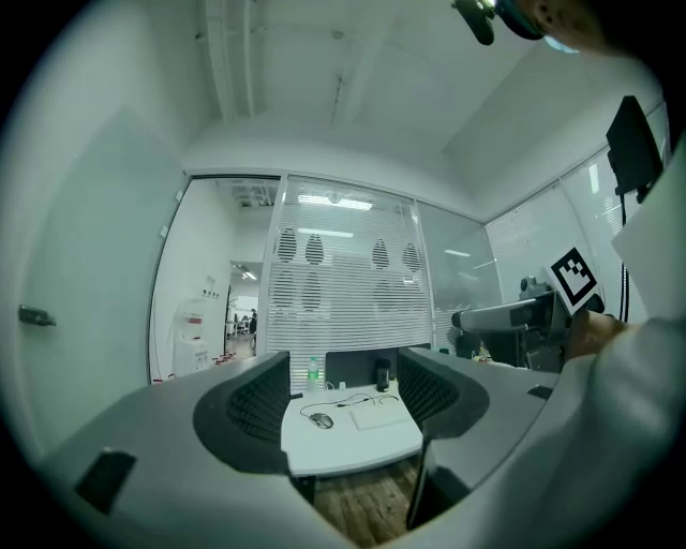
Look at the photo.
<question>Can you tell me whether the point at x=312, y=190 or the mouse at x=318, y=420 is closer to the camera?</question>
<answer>The mouse at x=318, y=420</answer>
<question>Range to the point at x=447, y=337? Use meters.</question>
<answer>1.195 m</answer>
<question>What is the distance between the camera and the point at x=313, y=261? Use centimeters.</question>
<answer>114.0 cm</answer>
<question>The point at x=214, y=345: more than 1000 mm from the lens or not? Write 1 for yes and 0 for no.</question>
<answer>1</answer>
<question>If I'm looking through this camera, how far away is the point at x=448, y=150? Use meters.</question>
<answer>2.077 m</answer>
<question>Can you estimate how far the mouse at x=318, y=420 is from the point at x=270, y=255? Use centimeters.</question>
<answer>95.3 cm</answer>
